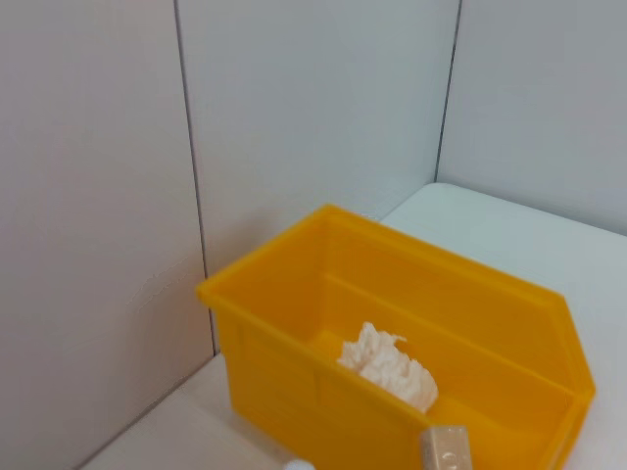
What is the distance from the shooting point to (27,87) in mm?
288

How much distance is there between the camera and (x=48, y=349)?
1.148 feet

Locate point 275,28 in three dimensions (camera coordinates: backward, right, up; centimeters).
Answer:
(-41.7, -2.1, 14.5)

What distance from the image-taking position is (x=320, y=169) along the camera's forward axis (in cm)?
52.8

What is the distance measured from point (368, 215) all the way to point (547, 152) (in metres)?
0.21

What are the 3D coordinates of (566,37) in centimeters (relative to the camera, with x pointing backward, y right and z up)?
(-59.9, 25.9, 19.9)

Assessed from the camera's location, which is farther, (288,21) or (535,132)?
(535,132)

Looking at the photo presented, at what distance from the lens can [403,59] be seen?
0.58 metres

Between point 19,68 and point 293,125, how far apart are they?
0.23 meters

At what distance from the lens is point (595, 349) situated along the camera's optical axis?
497mm

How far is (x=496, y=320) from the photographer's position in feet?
1.28

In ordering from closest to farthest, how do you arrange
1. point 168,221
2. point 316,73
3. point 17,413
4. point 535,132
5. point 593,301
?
point 17,413
point 168,221
point 316,73
point 593,301
point 535,132

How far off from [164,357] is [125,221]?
0.12m

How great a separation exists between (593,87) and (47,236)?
533mm

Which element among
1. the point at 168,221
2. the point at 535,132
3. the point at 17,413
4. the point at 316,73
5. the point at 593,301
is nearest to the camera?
the point at 17,413

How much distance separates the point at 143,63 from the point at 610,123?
484 mm

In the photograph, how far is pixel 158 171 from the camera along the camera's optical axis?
1.222ft

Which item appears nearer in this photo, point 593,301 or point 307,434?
point 307,434

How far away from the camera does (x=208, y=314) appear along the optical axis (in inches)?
18.30

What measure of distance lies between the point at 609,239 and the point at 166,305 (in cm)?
46.6

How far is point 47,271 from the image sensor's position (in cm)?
33.2

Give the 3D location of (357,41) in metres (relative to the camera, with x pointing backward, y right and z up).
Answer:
(-0.506, 0.043, 0.165)

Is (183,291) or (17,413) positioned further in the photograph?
(183,291)
